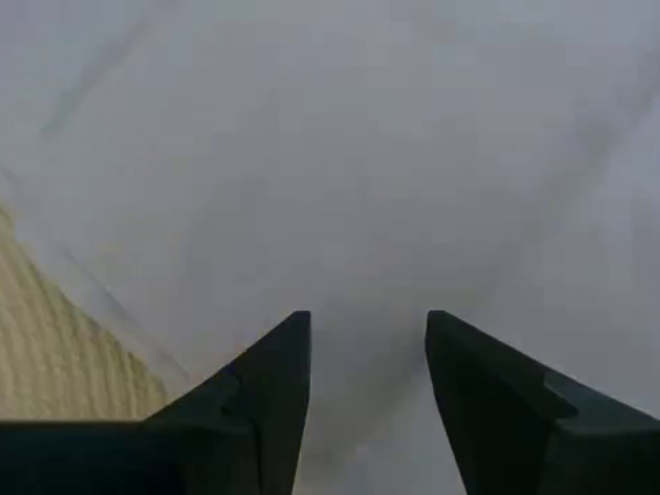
Find the distance between pixel (257,325) and the camera. (in mm) A rough figure will do. Answer: Approximately 120 millimetres.
Find the distance between pixel (223,65) and the camera. (in mm) A rough figure will do. Answer: Approximately 129 millimetres.
Find the distance between pixel (124,90) and the camera. (in mm) A rough figure will do. Answer: Approximately 130 millimetres.
Find the distance between pixel (282,43) and the camera. (in mm) A rough figure will do. Answer: Approximately 128 millimetres.
Find the distance between pixel (635,233) and the camera. (in mm) A rough figure will do. Answer: Approximately 116 millimetres.
Find the distance between pixel (519,156) and the camera. (in mm) A rough figure will do. Answer: Approximately 120 millimetres.
Quick one: depth of pixel (238,36) (mm)? A rough figure will do. Answer: Depth: 129 millimetres.
